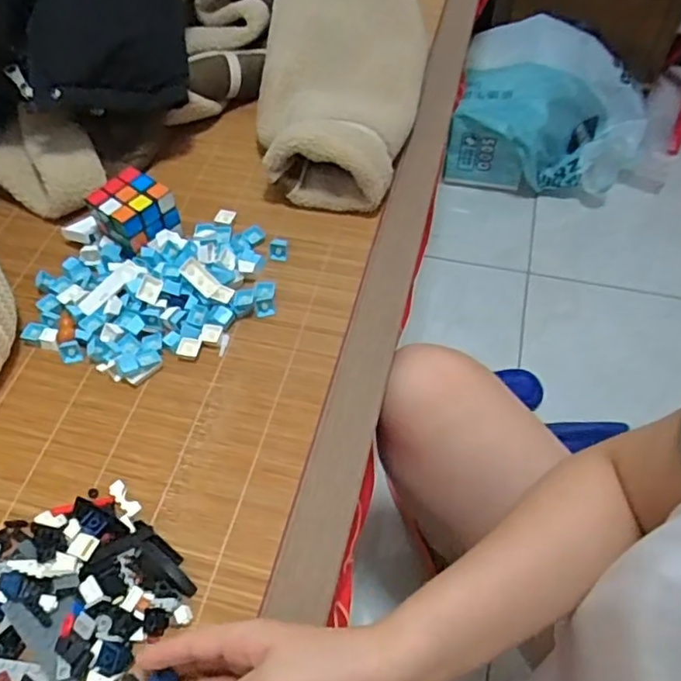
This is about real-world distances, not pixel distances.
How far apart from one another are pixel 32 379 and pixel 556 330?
0.90 m

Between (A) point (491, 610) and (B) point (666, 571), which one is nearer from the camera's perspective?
(B) point (666, 571)

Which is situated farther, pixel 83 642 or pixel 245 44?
pixel 245 44

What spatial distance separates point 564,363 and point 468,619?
819 mm

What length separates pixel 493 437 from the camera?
533mm

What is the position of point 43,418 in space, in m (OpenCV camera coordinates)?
(-0.251, 0.066, 0.512)

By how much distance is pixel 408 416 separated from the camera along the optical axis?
536 millimetres

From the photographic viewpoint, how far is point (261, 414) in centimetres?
50.7

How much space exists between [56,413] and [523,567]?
39.0cm

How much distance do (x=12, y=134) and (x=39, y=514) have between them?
17.12 inches

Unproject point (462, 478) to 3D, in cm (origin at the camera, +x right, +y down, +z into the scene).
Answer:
(10.9, 12.4, 54.7)

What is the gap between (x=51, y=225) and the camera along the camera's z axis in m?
0.65

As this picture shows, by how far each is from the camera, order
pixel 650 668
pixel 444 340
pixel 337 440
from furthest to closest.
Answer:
1. pixel 444 340
2. pixel 337 440
3. pixel 650 668

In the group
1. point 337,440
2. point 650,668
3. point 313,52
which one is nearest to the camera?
point 650,668

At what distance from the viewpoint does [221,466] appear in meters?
0.48

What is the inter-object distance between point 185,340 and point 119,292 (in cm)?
8.2

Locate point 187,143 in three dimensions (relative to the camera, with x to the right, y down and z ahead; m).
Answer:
(-0.182, -0.233, 0.732)

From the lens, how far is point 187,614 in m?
0.41

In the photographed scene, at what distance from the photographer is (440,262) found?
1262 millimetres

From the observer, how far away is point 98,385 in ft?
1.74

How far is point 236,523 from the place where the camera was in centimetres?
45.3

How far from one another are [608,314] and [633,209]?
1.063 feet

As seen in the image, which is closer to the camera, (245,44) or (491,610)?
(491,610)
